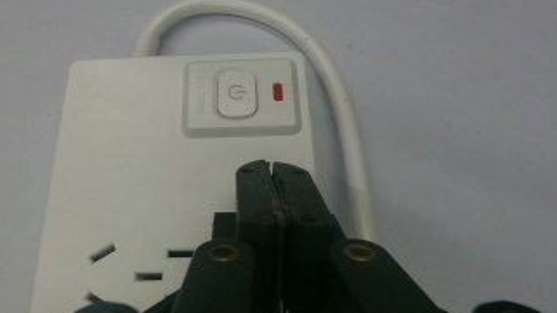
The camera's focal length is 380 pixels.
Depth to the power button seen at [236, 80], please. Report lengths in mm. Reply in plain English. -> The camera sees the power button seen at [236, 80] at a depth of 129 mm.
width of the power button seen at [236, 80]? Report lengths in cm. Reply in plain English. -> The width across the power button seen at [236, 80] works out to 1.3 cm.
